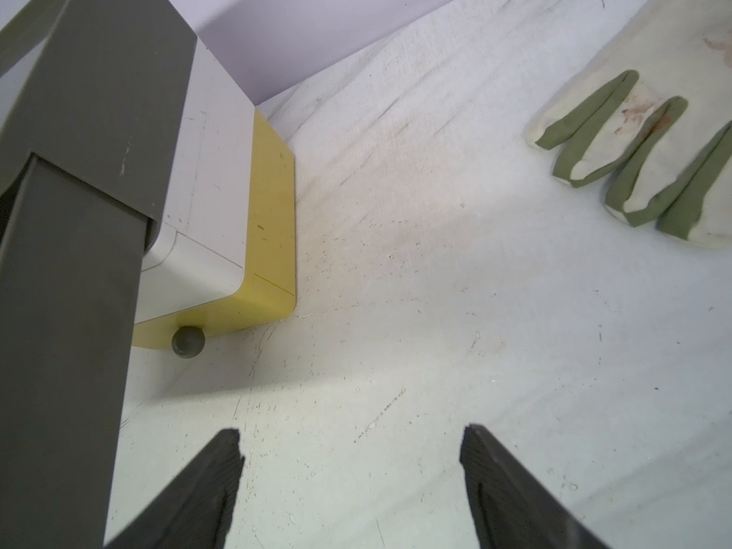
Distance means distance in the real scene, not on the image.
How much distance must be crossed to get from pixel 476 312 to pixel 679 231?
12.7cm

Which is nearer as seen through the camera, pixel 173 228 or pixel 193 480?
pixel 193 480

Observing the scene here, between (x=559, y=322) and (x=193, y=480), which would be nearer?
(x=193, y=480)

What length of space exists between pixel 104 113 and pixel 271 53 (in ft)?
1.064

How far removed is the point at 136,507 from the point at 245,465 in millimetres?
136

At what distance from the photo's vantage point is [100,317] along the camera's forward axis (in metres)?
0.137

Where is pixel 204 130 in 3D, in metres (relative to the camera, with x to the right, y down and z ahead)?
(-0.127, -0.106, 0.232)

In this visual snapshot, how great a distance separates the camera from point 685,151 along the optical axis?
21.5 centimetres

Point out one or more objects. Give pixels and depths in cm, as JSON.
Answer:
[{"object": "green-fingered glove", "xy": [655, 152], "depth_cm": 21.7}]

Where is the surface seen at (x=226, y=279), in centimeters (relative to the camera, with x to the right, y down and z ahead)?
(-10.6, 0.3, 22.5)

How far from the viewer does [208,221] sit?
0.216 meters

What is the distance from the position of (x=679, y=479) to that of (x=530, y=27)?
35.0 cm

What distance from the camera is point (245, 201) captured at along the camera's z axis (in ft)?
0.859

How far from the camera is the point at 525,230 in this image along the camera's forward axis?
24.5 centimetres

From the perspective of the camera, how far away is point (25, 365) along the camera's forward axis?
0.109m

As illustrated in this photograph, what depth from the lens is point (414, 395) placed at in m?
0.235

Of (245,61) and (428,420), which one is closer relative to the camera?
(428,420)

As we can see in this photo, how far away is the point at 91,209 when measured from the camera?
14.4cm
